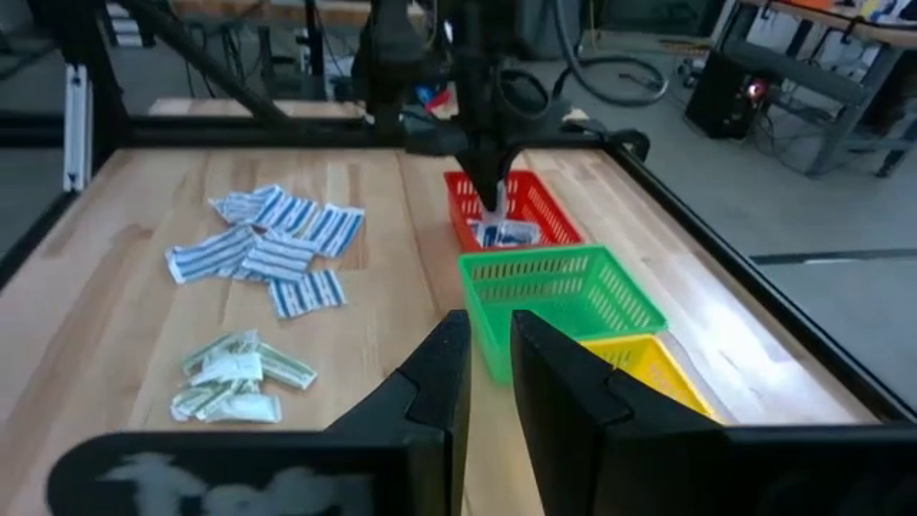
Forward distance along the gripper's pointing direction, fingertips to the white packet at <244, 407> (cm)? 17.3
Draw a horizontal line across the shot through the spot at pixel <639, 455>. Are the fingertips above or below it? above
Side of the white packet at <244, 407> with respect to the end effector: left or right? left
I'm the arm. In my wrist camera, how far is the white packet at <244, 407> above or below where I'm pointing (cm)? 16.3 down
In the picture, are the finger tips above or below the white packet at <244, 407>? above
